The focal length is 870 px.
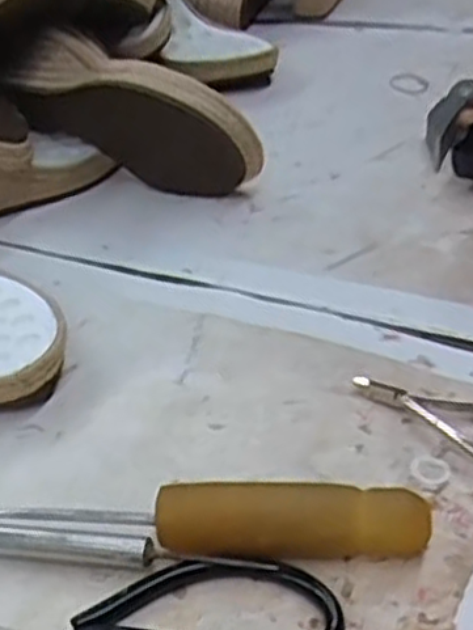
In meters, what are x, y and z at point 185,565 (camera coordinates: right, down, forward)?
(-0.020, 0.097, 0.327)

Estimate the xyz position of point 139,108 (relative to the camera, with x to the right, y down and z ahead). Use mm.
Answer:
(-63, -132, 569)

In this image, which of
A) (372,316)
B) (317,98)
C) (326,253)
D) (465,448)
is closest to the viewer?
(465,448)

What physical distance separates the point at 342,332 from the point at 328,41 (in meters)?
0.445

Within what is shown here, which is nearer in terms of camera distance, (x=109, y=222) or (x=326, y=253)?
(x=326, y=253)

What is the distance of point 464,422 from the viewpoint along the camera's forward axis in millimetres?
401

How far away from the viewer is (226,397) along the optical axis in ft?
1.394

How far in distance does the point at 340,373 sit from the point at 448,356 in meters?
0.059

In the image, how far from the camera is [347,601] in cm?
31.9

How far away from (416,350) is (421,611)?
16.4cm

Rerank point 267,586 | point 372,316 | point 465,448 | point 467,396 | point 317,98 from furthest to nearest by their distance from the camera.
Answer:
point 317,98
point 372,316
point 467,396
point 465,448
point 267,586

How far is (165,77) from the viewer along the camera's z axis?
1.835ft

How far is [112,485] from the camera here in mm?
375

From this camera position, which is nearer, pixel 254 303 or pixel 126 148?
pixel 254 303

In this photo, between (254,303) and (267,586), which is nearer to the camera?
(267,586)

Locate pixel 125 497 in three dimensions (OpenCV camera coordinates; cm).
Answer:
(-4.8, 7.9, 36.7)

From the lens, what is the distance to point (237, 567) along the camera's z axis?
0.326 meters

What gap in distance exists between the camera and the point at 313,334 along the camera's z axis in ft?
1.527

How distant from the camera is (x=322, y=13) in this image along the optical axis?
0.889m

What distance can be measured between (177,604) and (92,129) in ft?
1.250

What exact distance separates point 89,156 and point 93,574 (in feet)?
1.191

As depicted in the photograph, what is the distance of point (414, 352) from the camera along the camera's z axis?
1.469ft

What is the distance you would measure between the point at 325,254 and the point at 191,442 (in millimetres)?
179
